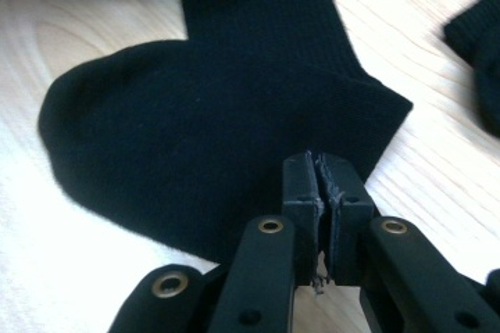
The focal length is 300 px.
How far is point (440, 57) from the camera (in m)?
0.14
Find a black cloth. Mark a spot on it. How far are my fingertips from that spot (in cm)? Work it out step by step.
Where the fingertips would meet: at (308, 183), depth ≈ 11.2 cm
Black cloth: at (177, 118), depth ≈ 10.3 cm
Forward = object depth - fingertip depth = 10.3 - 11.2 = -0.9 cm
Right of the fingertips ≈ -4.5 cm
Down from the fingertips ≈ -2.3 cm
Total distance = √(forward² + right² + down²) = √((-0.9)² + (-4.5)² + (-2.3)²) = 5.1 cm
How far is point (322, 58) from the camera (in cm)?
12.5
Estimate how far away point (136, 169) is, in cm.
9.4
